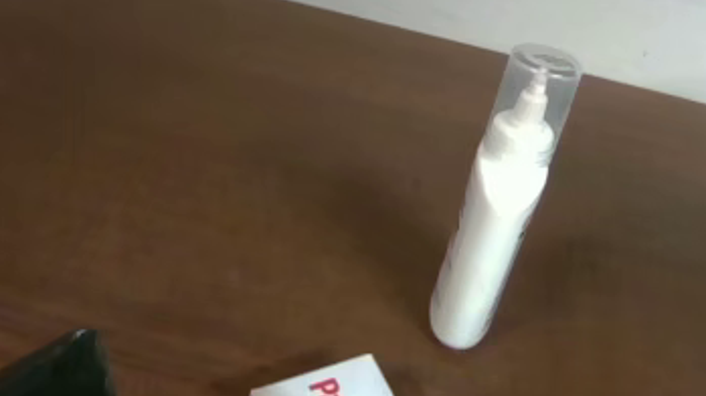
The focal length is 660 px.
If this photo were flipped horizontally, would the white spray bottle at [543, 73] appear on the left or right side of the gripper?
Left

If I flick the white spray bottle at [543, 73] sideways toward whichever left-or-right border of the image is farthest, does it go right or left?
Left

